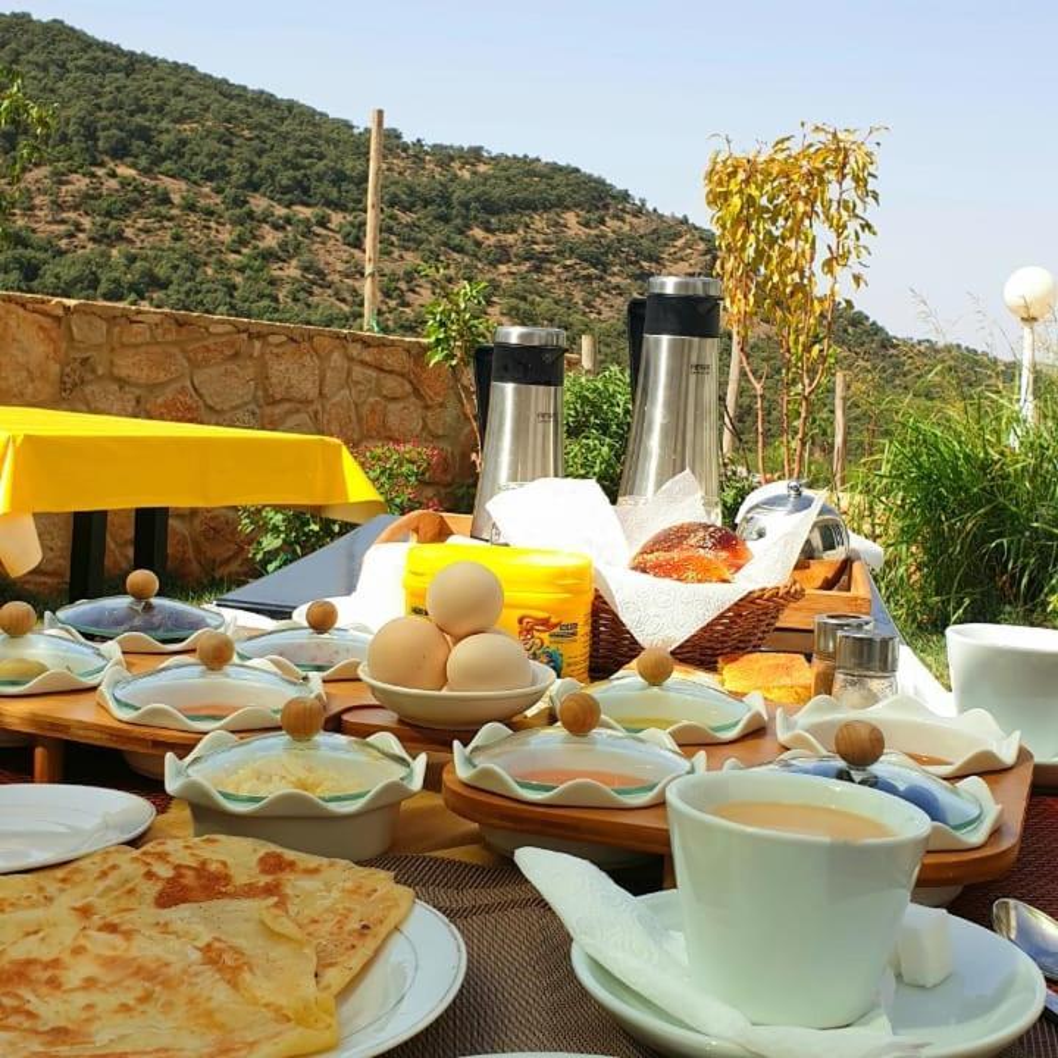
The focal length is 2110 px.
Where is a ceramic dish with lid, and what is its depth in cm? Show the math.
Location: (901, 781)
Endpoints: (728, 763), (998, 825)
Apparent size = √((998 - 728)² + (825 - 763)²) = 277 px
Physical size ≈ 13.4 cm
Distance = focal length × physical size / apparent size = 2110 × 13.4 / 277 = 102.1 cm
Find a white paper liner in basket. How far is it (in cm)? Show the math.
Location: (620, 541)
Endpoints: (488, 509), (785, 582)
Apparent size = √((785 - 488)² + (582 - 509)²) = 306 px
Physical size ≈ 22.5 cm
Distance = focal length × physical size / apparent size = 2110 × 22.5 / 306 = 155.1 cm
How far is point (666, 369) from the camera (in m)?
1.751
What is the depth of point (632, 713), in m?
1.190
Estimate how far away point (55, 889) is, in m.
0.940
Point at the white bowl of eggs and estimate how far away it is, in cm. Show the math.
Location: (454, 657)
Endpoints: (360, 666), (551, 669)
Apparent size = √((551 - 360)² + (669 - 666)²) = 191 px
Physical size ≈ 10.5 cm
Distance = focal length × physical size / apparent size = 2110 × 10.5 / 191 = 116.0 cm
